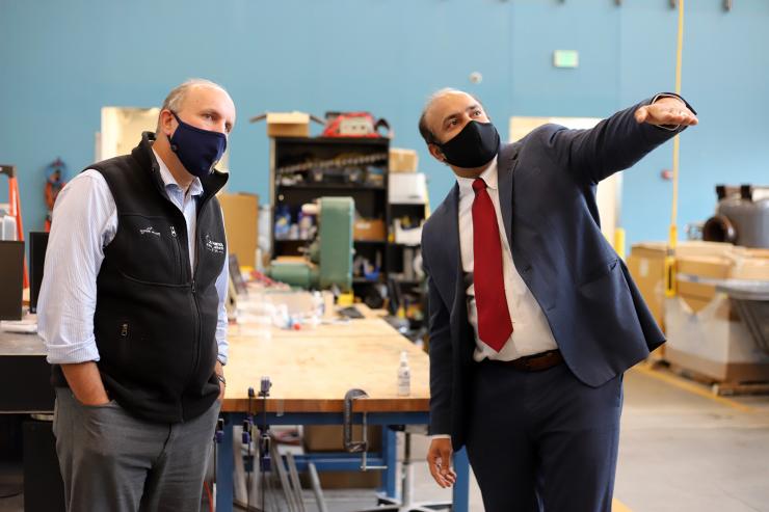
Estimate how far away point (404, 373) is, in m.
3.041
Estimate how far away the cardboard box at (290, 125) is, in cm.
778.5
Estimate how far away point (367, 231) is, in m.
8.102
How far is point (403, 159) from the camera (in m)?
8.547
